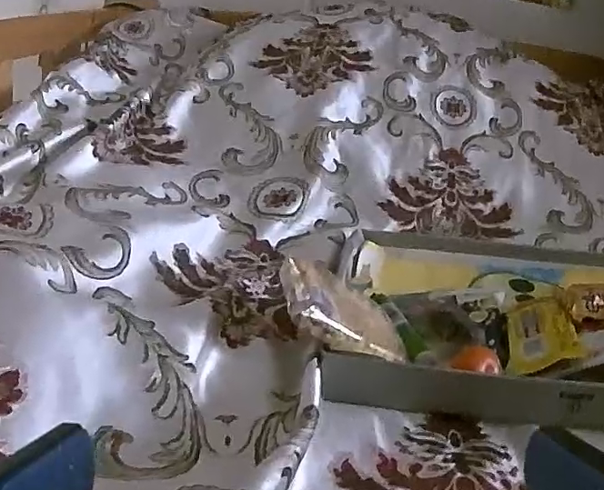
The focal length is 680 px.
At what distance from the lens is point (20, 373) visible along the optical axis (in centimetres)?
33.8

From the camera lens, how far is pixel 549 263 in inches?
25.04

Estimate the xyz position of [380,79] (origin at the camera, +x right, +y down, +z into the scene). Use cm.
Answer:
(10.4, -21.9, 87.3)

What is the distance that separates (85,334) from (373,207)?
0.425 meters

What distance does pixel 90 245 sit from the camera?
47.5 cm

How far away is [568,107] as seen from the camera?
0.882 metres

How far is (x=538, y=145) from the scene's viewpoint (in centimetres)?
83.6

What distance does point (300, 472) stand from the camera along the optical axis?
343mm

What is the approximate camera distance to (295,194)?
71.3cm

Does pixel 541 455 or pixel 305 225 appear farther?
pixel 305 225

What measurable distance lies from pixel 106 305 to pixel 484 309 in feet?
0.994

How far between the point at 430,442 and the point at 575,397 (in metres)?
0.099

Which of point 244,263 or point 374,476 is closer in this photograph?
point 374,476

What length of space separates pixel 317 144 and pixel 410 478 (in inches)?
18.71

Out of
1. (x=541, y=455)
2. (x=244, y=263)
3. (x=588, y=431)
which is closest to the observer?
(x=541, y=455)

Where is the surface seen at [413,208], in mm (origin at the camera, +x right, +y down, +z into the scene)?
(125, -41, 753)

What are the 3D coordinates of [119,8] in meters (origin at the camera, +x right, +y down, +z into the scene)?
(-0.341, -0.443, 1.178)

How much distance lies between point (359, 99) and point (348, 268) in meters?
0.329

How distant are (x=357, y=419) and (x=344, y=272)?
0.177 meters

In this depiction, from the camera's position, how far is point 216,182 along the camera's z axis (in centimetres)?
71.3

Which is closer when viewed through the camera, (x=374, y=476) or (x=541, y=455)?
(x=541, y=455)

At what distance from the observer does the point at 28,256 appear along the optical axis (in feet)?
1.331

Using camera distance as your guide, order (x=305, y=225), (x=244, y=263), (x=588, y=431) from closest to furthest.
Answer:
(x=588, y=431)
(x=244, y=263)
(x=305, y=225)
